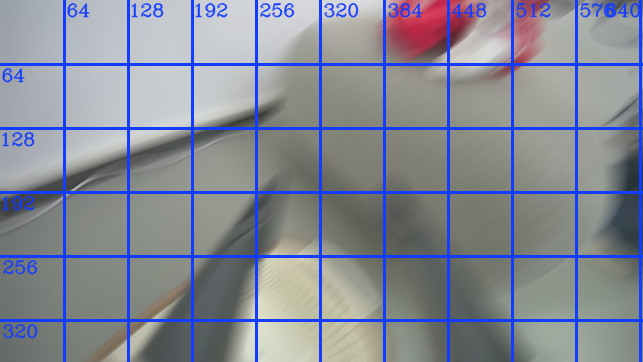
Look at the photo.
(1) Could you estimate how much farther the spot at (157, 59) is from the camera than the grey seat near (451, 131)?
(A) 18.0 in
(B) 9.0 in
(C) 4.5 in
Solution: C
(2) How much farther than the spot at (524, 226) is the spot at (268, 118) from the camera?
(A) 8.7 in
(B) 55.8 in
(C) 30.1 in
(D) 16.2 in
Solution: D
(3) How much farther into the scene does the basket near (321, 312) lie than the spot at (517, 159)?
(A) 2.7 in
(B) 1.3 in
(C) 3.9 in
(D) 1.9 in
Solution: A
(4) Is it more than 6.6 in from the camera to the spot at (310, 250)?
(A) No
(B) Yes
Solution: B
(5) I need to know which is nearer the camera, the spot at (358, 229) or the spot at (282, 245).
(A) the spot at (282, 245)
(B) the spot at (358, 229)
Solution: A
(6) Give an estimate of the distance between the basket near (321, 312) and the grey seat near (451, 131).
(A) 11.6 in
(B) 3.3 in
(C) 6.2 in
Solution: A
